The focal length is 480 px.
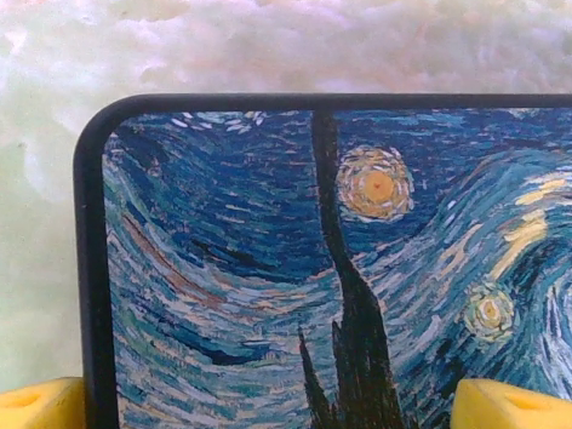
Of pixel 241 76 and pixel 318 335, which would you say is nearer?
pixel 318 335

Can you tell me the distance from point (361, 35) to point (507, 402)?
174 millimetres

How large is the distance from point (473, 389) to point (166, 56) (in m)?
0.159

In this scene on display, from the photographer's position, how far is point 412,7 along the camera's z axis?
224 millimetres

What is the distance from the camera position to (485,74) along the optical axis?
0.746ft

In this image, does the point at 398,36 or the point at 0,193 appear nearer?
the point at 0,193

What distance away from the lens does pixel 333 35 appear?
0.686 ft

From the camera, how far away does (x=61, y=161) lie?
0.166m

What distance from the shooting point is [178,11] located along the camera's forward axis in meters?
0.191

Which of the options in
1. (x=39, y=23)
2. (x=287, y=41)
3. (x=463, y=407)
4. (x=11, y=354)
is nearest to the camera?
(x=463, y=407)

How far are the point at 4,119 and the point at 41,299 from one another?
2.57 inches

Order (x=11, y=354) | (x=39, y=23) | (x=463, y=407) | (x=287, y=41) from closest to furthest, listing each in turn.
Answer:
(x=463, y=407), (x=11, y=354), (x=39, y=23), (x=287, y=41)

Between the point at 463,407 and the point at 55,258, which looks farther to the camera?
the point at 55,258

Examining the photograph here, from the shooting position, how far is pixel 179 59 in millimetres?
187

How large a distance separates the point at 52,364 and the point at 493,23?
0.242 metres

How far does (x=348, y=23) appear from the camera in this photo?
212 millimetres

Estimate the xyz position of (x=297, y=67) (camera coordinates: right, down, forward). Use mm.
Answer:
(5, -62, 201)

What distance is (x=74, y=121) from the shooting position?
170 millimetres

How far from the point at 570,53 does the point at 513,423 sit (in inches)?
9.14

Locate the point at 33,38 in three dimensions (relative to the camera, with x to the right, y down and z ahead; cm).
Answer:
(-9.4, -6.5, 17.3)

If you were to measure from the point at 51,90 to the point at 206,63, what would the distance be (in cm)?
5.9

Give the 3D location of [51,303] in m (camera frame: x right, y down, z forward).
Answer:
(-0.079, 0.030, 0.156)

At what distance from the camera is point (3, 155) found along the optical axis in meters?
0.161
